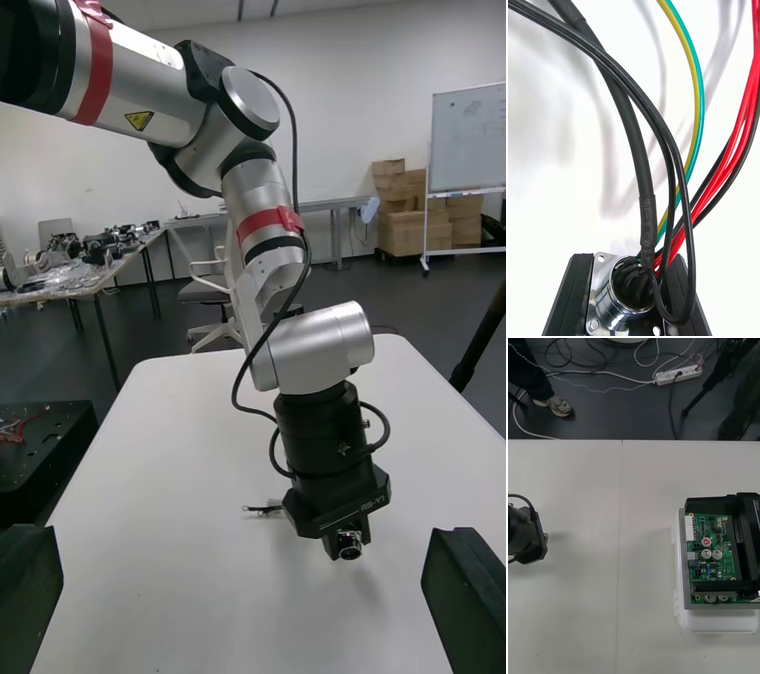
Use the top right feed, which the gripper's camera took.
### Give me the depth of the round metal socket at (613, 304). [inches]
3

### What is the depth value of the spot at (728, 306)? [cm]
19

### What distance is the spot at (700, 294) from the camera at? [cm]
17

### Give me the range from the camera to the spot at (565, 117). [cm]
11

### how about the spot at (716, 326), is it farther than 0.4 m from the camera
No.

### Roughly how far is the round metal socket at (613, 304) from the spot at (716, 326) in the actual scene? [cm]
19

